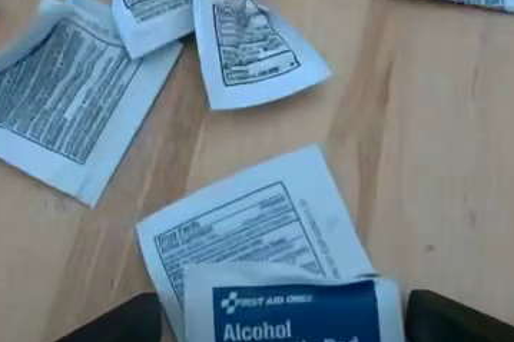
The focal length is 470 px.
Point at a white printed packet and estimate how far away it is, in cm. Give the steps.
Location: (151, 0)
Edges: (113, 14), (192, 14)
Size in the image = 192 - 113 = 79 px
True size: about 2.1 cm
Distance from the camera = focal length * true size / size in the image = 470 * 2.1 / 79 = 12.5 cm
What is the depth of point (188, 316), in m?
0.109
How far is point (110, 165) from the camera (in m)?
0.119
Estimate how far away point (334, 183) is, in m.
0.117
